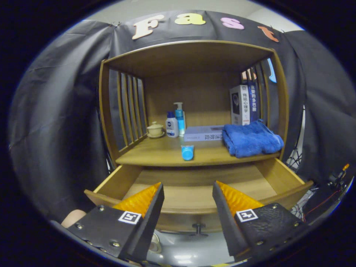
is the surface at x=138, y=121 behind the folded blue towel at x=251, y=139 depth-wise
Write 1 for yes and 0 for no.

1

Guess how far the pulled-out drawer at x=194, y=192 is from the lens. Round it. Use a full sentence.

The picture puts the pulled-out drawer at x=194, y=192 at a depth of 34 cm.

Tell me the distance from the camera to the surface at x=172, y=111. Round it. Use a full sentence.

The distance from the camera to the surface at x=172, y=111 is 63 cm.

